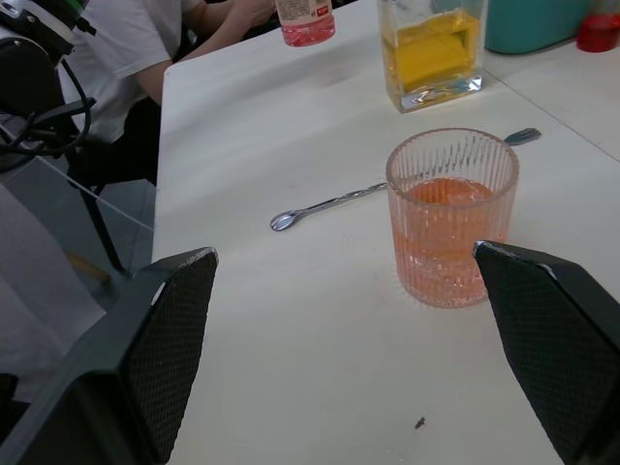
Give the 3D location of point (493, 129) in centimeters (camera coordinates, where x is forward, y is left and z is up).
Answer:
(36.6, -17.6, 9.5)

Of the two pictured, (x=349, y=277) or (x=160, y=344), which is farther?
(x=349, y=277)

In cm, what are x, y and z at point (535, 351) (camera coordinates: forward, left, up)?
(7.8, -4.6, -2.6)

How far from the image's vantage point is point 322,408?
228 mm

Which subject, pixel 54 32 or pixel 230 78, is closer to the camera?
pixel 54 32

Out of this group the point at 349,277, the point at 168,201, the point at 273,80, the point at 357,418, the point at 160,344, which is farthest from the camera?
the point at 273,80

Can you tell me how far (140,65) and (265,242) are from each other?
2.516 feet

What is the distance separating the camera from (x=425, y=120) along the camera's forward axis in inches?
15.69

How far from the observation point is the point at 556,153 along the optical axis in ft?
1.063

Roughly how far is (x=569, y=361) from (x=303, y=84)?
49.1 centimetres

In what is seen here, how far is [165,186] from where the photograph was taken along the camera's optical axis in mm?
418

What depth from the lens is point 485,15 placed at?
14.24 inches

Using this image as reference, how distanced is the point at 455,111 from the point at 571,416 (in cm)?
38.1

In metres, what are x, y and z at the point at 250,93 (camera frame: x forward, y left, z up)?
(0.521, 0.083, 0.184)

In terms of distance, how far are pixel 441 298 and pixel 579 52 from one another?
368 mm

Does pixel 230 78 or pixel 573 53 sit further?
pixel 230 78

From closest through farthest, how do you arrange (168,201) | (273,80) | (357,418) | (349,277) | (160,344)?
(160,344)
(357,418)
(349,277)
(168,201)
(273,80)

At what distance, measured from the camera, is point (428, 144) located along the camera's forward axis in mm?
236

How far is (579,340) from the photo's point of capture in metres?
0.065

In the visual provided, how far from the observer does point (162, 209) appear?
39.1cm

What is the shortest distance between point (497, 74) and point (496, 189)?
0.285 metres

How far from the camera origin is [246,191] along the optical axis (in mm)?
381

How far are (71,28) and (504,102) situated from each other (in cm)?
43.1
